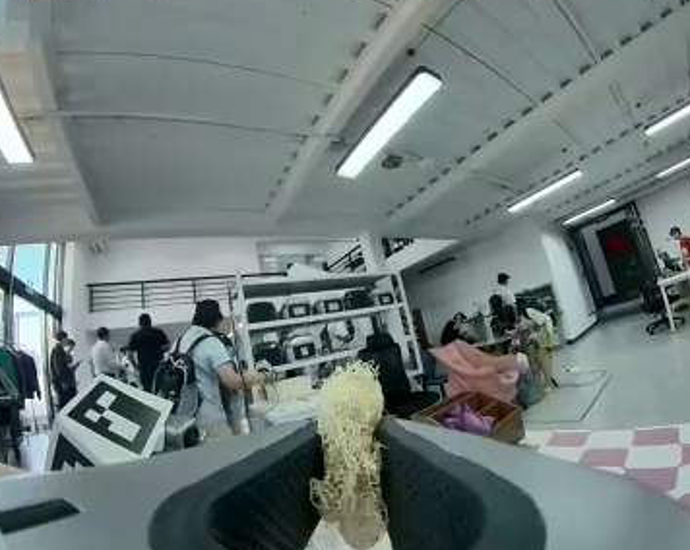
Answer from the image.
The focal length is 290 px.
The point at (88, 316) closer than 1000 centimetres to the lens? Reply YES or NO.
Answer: YES
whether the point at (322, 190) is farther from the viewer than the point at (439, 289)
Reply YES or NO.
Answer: NO
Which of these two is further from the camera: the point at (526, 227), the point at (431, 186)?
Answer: The point at (526, 227), it's more distant.
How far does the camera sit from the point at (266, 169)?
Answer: It's roughly 288 centimetres from the lens.
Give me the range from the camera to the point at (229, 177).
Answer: Looks like 285 centimetres.
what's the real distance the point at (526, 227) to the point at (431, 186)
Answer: About 233 centimetres, straight-line.
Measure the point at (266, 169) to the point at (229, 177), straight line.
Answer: About 39 centimetres.
